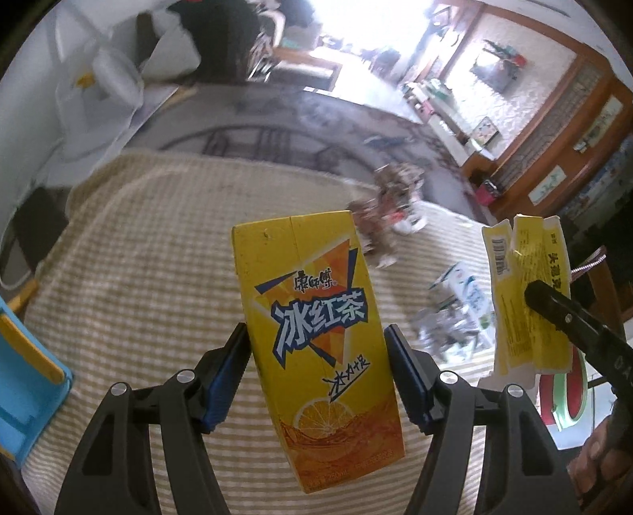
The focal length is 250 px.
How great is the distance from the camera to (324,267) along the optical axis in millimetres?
102

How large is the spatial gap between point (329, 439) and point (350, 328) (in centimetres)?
4.9

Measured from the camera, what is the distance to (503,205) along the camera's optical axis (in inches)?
75.68

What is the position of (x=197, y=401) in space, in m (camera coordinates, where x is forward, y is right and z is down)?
(0.062, -0.038, 0.045)

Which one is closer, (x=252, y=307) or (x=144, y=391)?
(x=144, y=391)

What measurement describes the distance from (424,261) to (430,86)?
3.83 metres

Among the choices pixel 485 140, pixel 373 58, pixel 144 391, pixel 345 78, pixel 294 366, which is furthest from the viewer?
pixel 373 58

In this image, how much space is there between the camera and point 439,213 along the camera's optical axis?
37.0 centimetres

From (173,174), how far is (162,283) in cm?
14.7

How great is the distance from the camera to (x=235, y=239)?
0.10m

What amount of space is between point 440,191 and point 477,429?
403 millimetres

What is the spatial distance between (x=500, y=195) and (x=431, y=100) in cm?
161.0

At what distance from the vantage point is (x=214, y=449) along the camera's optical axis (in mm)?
139

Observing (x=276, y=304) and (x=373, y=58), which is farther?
(x=373, y=58)

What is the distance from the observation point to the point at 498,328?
0.14m

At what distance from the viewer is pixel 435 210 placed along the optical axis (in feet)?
1.22

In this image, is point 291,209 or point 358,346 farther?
point 291,209

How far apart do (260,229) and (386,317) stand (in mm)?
188

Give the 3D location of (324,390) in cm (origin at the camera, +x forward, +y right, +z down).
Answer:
(8.9, 0.3, 5.3)

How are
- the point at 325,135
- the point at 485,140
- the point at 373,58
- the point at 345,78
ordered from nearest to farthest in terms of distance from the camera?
the point at 325,135 < the point at 485,140 < the point at 345,78 < the point at 373,58

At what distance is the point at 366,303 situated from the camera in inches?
4.03

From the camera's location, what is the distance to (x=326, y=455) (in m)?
0.08

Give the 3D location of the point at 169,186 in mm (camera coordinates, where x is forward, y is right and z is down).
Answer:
(250, -175, -86)
